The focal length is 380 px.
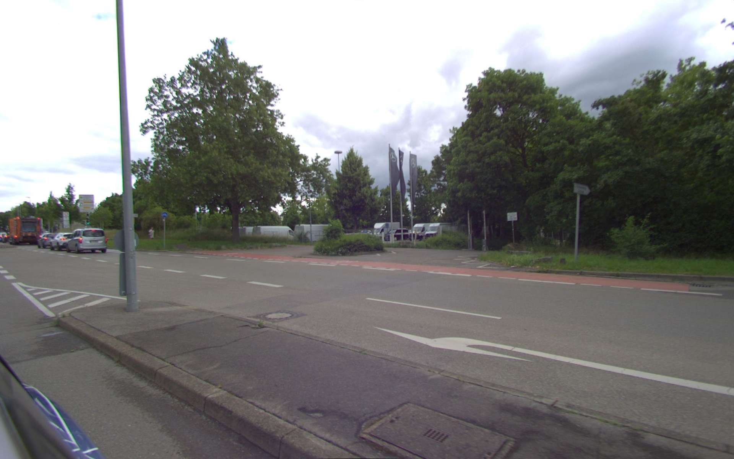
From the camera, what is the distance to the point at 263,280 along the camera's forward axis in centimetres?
1240

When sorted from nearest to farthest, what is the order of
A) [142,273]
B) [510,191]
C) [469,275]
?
[469,275]
[142,273]
[510,191]

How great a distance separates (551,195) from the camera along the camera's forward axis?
70.5 ft

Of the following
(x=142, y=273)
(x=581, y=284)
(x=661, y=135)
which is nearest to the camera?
(x=581, y=284)

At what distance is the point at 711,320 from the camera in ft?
20.4

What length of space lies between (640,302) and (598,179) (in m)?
13.6

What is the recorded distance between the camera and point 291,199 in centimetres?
3815

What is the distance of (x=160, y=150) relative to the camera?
3191 cm

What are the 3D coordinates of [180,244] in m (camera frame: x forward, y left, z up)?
(39.46, 18.70, -1.67)

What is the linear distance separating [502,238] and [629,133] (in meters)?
35.6

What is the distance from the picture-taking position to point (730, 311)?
22.5 feet

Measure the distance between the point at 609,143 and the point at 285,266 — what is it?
1598cm

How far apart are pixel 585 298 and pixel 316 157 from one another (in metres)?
30.7

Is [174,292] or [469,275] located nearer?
[174,292]

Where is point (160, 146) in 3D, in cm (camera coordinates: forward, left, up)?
(3187, 1680, 665)

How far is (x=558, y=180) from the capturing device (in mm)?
20114

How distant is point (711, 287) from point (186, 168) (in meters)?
30.4

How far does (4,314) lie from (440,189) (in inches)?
1630

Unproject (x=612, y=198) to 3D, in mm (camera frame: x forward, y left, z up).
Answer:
(18699, -12300, 1431)

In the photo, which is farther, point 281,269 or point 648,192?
point 648,192

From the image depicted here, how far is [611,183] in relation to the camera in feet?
56.5

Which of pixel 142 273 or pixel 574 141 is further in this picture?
pixel 574 141

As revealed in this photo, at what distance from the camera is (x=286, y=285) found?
11012mm
